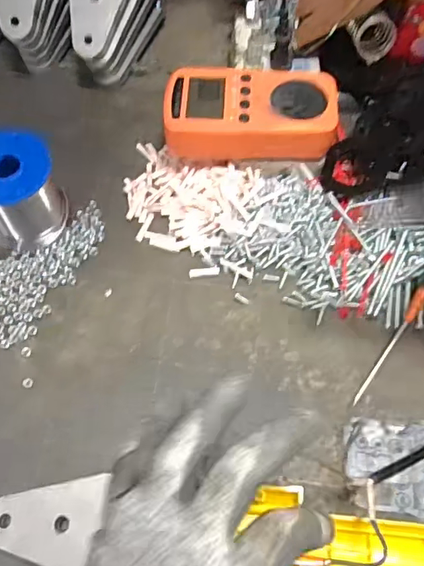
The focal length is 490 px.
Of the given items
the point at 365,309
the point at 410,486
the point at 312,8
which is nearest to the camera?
the point at 410,486

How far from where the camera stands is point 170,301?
371 mm

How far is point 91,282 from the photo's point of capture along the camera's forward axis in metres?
0.378

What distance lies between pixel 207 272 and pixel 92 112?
19.8cm

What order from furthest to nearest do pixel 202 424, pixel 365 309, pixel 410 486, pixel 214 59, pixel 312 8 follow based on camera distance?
pixel 214 59 → pixel 312 8 → pixel 365 309 → pixel 410 486 → pixel 202 424

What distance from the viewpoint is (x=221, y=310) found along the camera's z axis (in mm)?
371

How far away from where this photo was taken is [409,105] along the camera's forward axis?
44.1cm

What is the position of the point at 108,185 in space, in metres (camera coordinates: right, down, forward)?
(-0.089, -0.084, 0.417)

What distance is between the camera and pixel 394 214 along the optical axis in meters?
0.394

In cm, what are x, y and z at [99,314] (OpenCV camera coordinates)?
(-8.5, 2.4, 36.5)

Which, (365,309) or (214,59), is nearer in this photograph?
(365,309)

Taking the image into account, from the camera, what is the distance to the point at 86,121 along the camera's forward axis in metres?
0.448

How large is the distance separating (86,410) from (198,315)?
105 mm

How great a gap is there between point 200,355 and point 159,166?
0.561 feet

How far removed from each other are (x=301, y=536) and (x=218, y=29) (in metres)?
0.482

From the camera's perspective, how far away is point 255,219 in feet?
1.304

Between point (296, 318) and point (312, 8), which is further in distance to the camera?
point (312, 8)

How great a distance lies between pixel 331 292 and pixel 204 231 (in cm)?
10.8

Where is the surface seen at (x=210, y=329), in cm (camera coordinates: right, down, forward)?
(-0.2, 3.4, 36.5)

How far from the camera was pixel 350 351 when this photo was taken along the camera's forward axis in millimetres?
361

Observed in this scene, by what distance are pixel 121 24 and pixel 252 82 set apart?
152mm

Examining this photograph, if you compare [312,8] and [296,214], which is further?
[312,8]

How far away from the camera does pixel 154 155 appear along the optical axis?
16.92 inches
